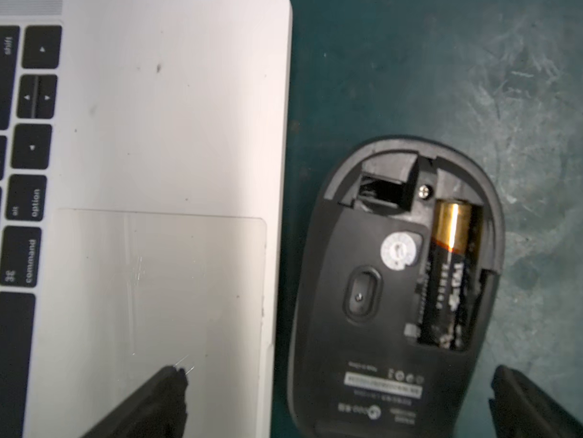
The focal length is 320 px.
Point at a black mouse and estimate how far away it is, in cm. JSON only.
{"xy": [398, 299], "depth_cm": 9.2}
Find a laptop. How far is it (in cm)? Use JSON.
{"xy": [164, 126], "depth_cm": 12.4}
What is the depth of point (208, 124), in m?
0.123
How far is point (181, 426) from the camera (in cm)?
9.5
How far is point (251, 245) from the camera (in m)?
0.119
